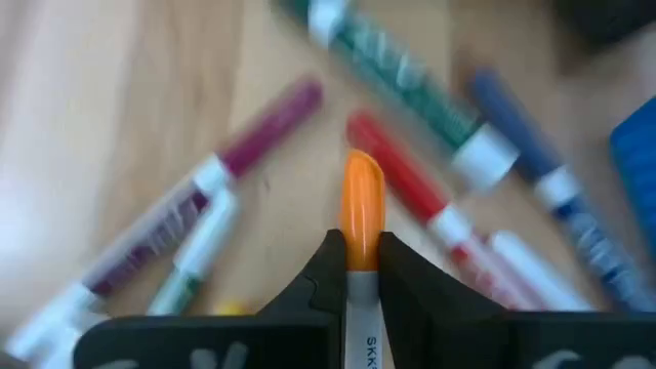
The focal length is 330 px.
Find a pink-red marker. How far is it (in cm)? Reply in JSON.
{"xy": [445, 221], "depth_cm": 11.6}
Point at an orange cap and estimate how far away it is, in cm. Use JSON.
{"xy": [363, 195], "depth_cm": 10.2}
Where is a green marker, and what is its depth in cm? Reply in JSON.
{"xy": [340, 29], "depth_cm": 12.2}
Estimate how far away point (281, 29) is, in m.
0.14
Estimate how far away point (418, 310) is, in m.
0.07
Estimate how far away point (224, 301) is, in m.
0.12
